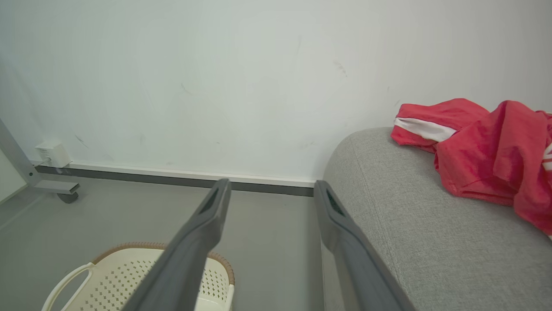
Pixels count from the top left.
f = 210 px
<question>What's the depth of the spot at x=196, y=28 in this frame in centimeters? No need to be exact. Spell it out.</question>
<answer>fifty-three centimetres</answer>
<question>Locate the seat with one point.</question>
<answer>x=432, y=233</answer>
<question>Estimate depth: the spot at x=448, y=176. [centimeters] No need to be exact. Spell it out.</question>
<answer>twenty-five centimetres</answer>
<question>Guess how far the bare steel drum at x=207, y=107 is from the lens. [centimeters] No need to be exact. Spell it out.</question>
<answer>not in view</answer>
